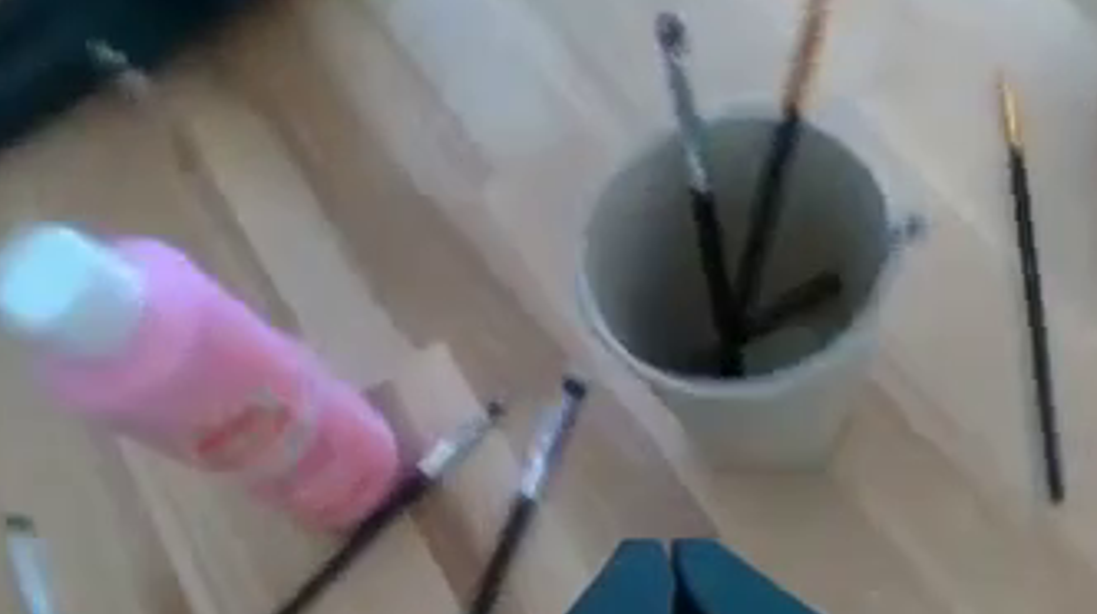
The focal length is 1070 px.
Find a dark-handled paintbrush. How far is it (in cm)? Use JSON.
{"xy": [556, 420], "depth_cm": 38.4}
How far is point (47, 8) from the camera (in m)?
0.494
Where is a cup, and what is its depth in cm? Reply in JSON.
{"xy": [639, 245], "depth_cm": 30.0}
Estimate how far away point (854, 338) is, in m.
0.258
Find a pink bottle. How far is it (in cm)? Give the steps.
Position in the image: (170, 361)
Edge pixels: (156, 443), (230, 295)
Size in pixels = sqrt((230 - 156)^2 + (443 - 295)^2) = 165 px
Actual size: about 4.4 cm
Distance = focal length * actual size / size in pixels = 1070 * 4.4 / 165 = 28.5 cm
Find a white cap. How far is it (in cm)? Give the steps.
Position in the image: (67, 288)
Edge pixels: (38, 345), (91, 238)
Size in pixels = sqrt((91 - 38)^2 + (345 - 238)^2) = 119 px
Actual size: about 2.8 cm
Distance = focal length * actual size / size in pixels = 1070 * 2.8 / 119 = 25.2 cm
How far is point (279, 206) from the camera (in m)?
0.451
